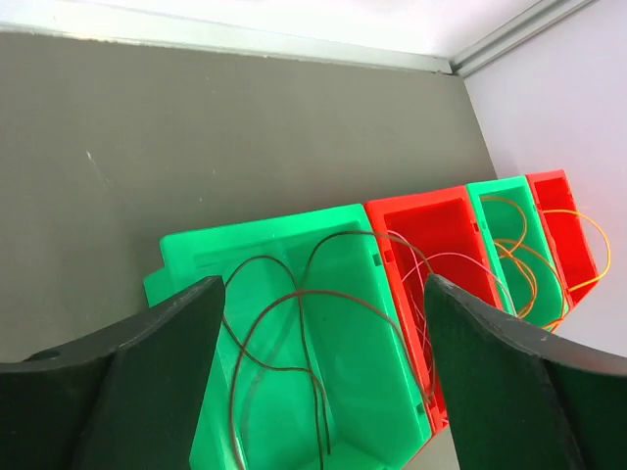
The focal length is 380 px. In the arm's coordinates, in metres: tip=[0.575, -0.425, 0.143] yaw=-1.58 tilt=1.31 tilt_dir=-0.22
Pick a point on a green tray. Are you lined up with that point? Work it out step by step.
Green tray: pixel (379, 426)
Where the gripper would land if it went straight down: (206, 319)
Offset right in the picture ~ 0.109 m
Offset up in the picture ~ -0.063 m
Picture right, in the arm's axes = (cos(yaw), sin(yaw)) = (cos(-1.58), sin(-1.58)) = (-0.009, -1.000)
Picture up, in the arm's axes = (-sin(yaw), cos(yaw)) = (1.000, -0.009)
Move = offset right * picture right + offset up * picture up = 0.109 * (-0.009, -1.000) + (-0.063) * (1.000, -0.009) = (-0.064, -0.108) m
Target = tip + move = (0.575, -0.425) + (-0.064, -0.108) = (0.511, -0.533) m
Length of the move = sqrt((-0.064)**2 + (-0.108)**2) = 0.126 m
Lined up (within 0.02 m)? 0.126 >= 0.02, so no
